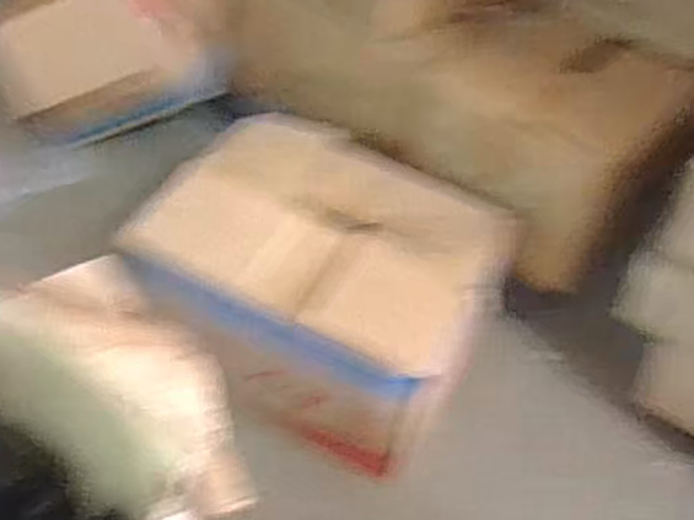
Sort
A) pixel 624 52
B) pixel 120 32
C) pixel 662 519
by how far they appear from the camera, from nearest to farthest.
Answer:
1. pixel 662 519
2. pixel 624 52
3. pixel 120 32

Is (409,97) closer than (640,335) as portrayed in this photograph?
No

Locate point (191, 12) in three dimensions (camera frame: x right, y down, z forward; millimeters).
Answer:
(-399, -633, 2085)

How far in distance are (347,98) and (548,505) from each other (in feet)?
3.153

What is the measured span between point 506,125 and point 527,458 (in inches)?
26.66

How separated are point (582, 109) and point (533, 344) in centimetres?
52.1

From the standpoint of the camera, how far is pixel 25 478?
3.045ft

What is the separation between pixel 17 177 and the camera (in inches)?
87.08

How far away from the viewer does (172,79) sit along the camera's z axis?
7.063ft

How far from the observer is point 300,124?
1.763 metres

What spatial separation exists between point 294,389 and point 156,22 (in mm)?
1131

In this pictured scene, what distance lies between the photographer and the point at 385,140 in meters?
1.817

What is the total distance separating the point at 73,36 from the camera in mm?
2120

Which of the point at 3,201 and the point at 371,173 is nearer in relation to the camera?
the point at 371,173

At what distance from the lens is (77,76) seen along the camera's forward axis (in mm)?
2156

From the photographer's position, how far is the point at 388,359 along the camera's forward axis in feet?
4.440

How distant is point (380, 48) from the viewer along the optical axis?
177.1cm

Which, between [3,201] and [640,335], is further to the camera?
[3,201]

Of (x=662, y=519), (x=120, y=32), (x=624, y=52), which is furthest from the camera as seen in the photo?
(x=120, y=32)

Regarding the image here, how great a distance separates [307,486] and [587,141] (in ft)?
2.880

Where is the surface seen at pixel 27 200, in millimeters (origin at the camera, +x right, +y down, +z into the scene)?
(-869, -162, 2217)

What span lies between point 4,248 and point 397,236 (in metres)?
1.240

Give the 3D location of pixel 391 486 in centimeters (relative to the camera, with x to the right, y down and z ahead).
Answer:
(8.2, 42.0, 151.2)
